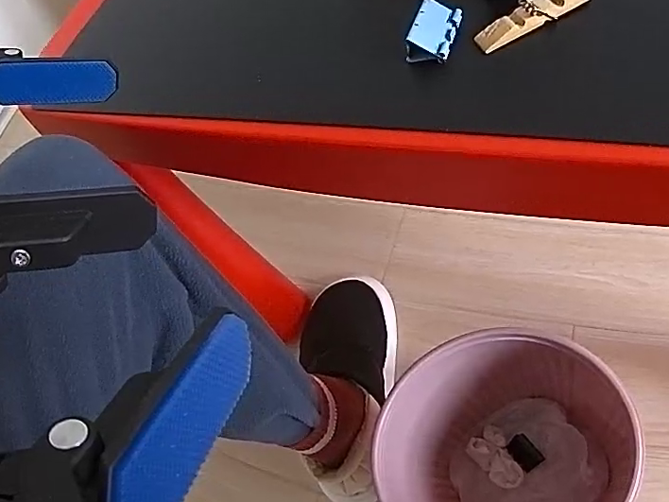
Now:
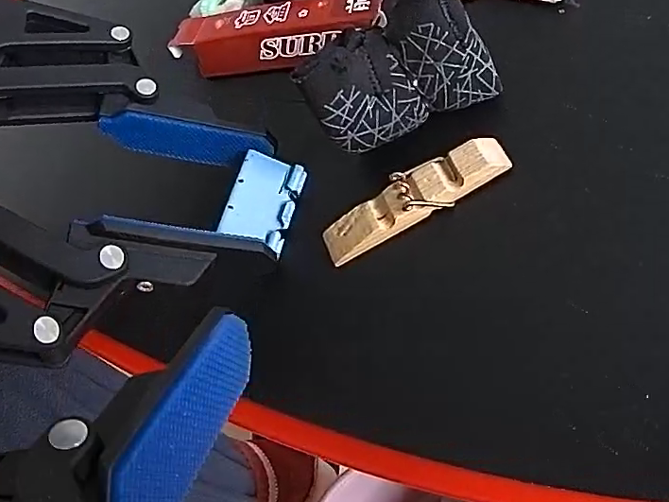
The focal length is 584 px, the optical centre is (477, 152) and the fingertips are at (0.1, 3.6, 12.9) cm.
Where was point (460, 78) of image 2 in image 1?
out of view
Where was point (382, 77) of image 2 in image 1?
out of view
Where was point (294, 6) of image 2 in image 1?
out of view
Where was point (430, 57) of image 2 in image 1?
out of view
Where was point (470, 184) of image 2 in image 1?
[568, 5]
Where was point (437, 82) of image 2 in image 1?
out of view
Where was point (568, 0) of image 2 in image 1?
out of view
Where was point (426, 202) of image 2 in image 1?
[542, 13]
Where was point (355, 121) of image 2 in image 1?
out of view
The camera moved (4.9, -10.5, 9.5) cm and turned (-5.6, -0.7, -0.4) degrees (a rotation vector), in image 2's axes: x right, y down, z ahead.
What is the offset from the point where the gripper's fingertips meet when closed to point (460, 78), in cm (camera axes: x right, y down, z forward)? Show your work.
Same point in image 1: out of view, so can't triangulate
Depth by eye ≈ 17.1 cm
Right of the camera = (x - centre x) · depth / focal length = (460 - 477) · 17.1 / 584 = -0.5 cm
Down from the camera = (y - centre y) · depth / focal length = (78 - 152) · 17.1 / 584 = -2.2 cm
Offset = (right, down, depth) - fingertips = (-0.5, -2.2, 17.1) - (0.1, 3.6, 12.9) = (-0.6, -5.8, 4.2) cm
Between the fingers? no
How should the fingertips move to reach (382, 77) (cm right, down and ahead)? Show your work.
Same point in image 1: out of view, so can't triangulate
Depth by eye ≈ 16.6 cm
Right of the camera = (x - centre x) · depth / focal length = (382 - 477) · 16.6 / 584 = -2.7 cm
Down from the camera = (y - centre y) · depth / focal length = (77 - 152) · 16.6 / 584 = -2.1 cm
Offset = (right, down, depth) - fingertips = (-2.7, -2.1, 16.6) - (0.1, 3.6, 12.9) = (-2.8, -5.7, 3.7) cm
Between the fingers? no
